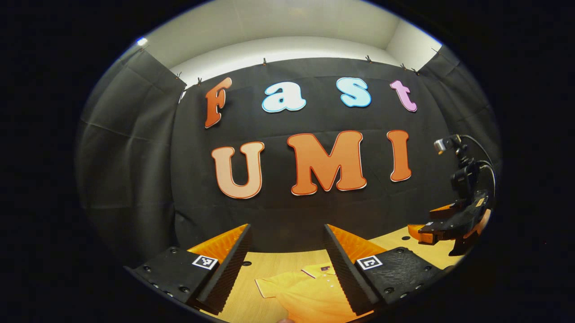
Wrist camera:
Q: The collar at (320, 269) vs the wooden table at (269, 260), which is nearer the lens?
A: collar
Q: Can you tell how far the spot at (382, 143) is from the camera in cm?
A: 67.3
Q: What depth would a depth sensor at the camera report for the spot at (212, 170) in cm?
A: 74.5
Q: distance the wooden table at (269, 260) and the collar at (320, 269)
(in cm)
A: 29.1
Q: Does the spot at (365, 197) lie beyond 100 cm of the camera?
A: No
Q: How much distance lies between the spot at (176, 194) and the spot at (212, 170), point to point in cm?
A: 35.3
